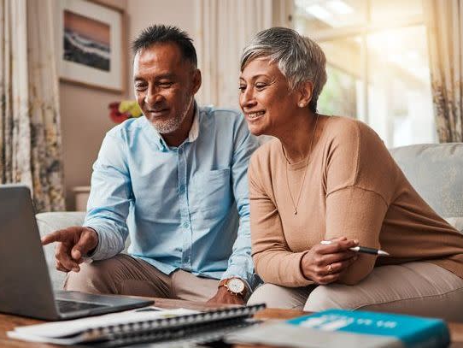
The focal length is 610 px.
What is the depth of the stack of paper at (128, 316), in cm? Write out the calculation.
Edges: (13, 338), (197, 310)
True span ≈ 26.7 cm
Apparent span = sqrt((197 - 13)^2 + (338 - 310)^2) = 186 px
Depth = focal length * true span / apparent span = 610 * 26.7 / 186 = 87.6 cm
